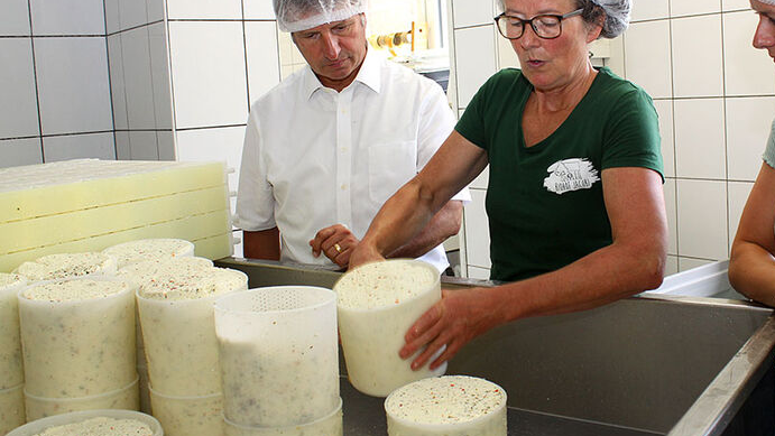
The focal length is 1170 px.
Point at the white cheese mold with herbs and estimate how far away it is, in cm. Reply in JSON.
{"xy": [384, 321], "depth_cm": 145.2}
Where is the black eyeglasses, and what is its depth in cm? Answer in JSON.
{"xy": [536, 22], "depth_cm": 188.2}
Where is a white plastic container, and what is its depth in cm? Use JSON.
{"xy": [278, 354], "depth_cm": 128.4}
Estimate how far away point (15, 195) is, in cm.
169.8
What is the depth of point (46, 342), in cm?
140.4
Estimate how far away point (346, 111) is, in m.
2.473
